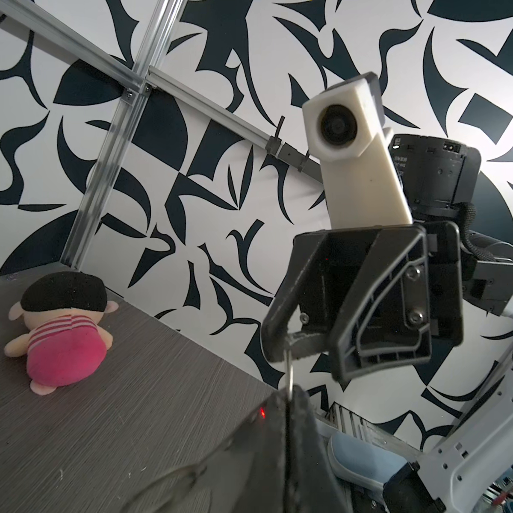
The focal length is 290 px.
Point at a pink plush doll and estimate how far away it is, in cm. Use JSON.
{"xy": [63, 305], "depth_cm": 44.6}
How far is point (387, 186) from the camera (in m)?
0.16
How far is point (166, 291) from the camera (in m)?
0.71
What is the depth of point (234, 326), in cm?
71.3
